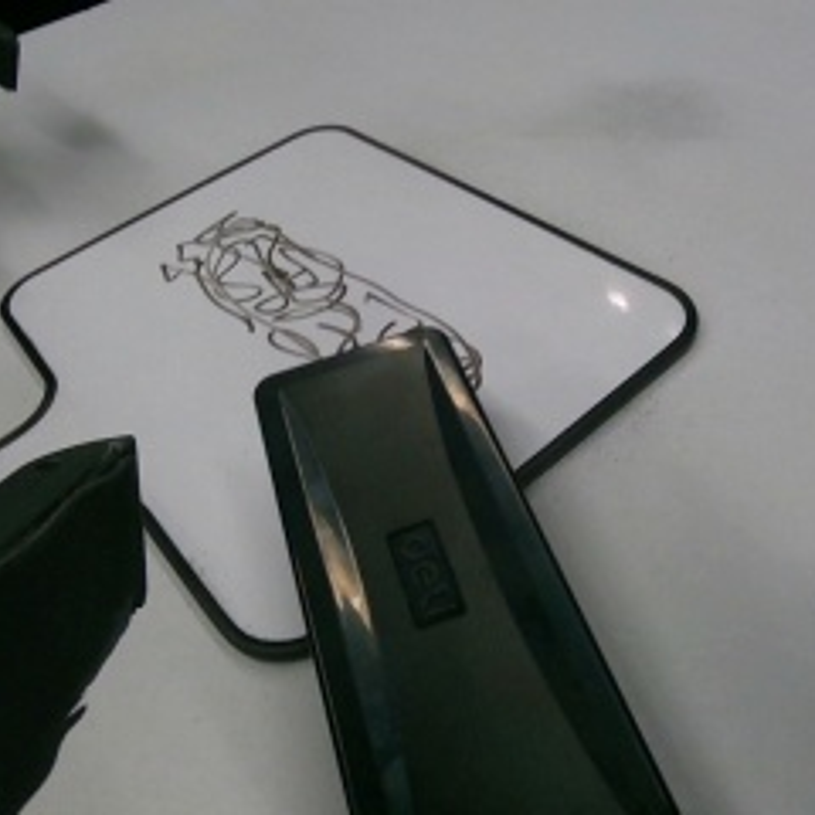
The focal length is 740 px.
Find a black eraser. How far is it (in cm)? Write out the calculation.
Pixel: (443, 595)
Endpoints: (313, 643), (556, 568)
Size in the image = √((556 − 313)² + (643 − 568)²) = 254 px
Actual size ≈ 4.7 cm
Depth = focal length × actual size / size in the image = 740 × 4.7 / 254 = 13.7 cm
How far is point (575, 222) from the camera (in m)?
0.26
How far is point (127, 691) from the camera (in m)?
0.17
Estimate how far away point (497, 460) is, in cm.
15.5
